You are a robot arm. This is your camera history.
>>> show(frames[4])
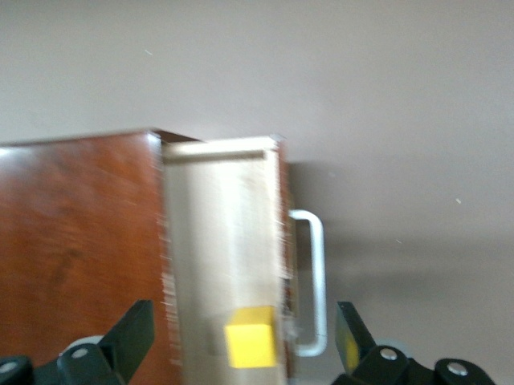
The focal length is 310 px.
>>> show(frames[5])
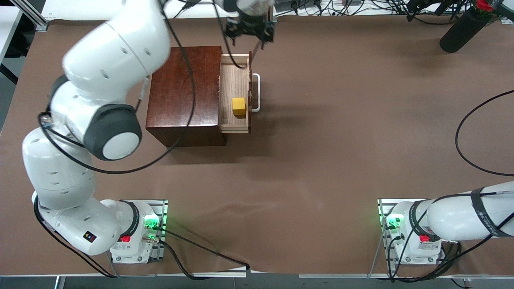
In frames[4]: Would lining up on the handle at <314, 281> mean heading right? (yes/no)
yes
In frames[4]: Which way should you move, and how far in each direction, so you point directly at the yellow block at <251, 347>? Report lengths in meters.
right by 0.000 m / down by 0.122 m
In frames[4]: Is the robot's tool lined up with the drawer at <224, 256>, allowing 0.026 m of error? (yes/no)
no
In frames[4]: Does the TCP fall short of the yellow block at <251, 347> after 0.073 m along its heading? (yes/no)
yes
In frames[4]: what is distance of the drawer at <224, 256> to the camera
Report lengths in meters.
0.379 m
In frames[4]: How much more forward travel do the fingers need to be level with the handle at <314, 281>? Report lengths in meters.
0.326 m
